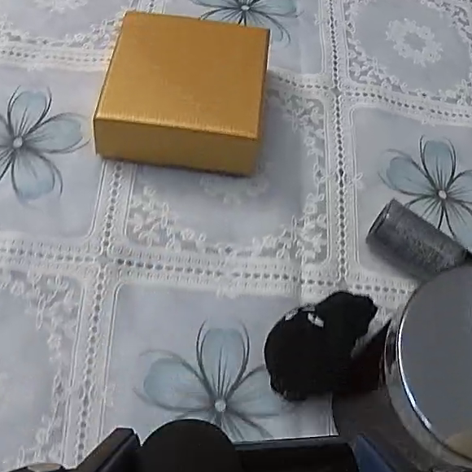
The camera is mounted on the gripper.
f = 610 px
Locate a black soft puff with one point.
(314, 350)
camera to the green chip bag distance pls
Green chip bag not visible
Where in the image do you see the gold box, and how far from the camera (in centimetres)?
(184, 89), 30.6 centimeters
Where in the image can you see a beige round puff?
No beige round puff in this image
